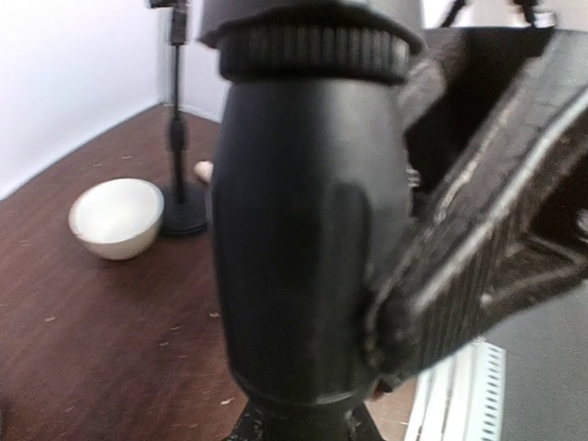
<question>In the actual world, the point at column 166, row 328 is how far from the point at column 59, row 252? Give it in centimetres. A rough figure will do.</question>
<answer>20</answer>
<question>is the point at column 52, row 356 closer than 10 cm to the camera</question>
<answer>no</answer>
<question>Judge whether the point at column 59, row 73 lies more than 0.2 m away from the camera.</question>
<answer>yes</answer>
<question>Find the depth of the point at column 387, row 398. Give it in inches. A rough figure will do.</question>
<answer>12</answer>
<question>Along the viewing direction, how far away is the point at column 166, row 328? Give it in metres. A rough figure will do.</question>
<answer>0.31</answer>
